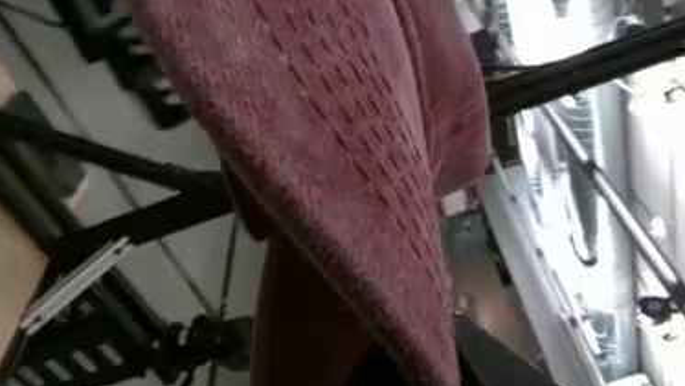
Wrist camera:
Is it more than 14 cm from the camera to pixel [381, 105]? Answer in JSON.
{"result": false}
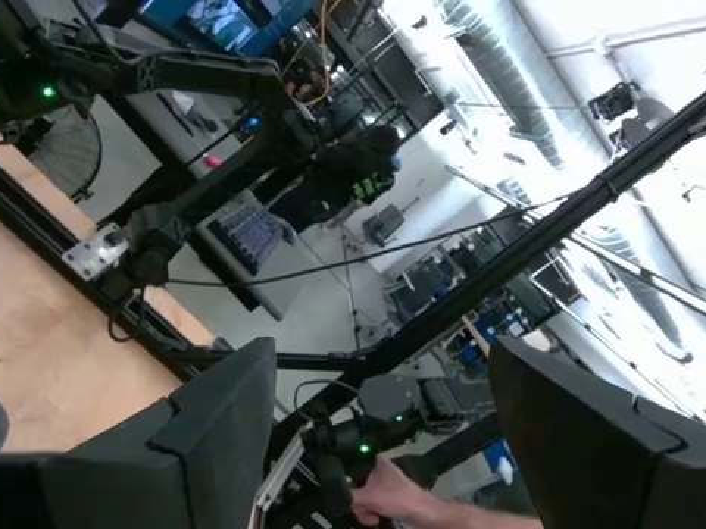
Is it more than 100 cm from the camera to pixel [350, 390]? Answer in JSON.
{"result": false}
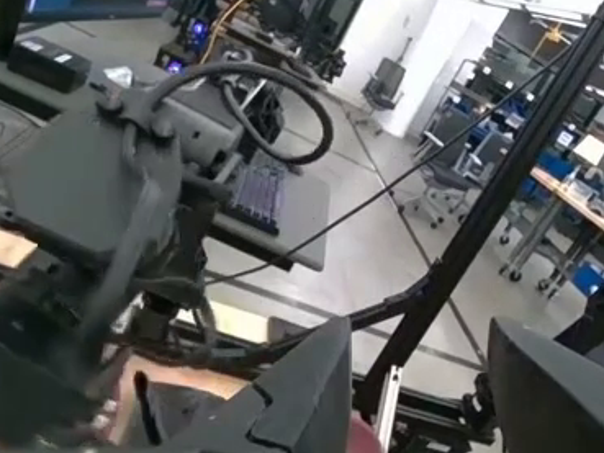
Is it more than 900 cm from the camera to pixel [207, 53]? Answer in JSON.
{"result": false}
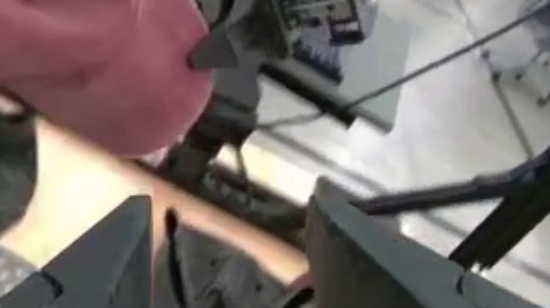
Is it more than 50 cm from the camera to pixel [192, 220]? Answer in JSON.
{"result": true}
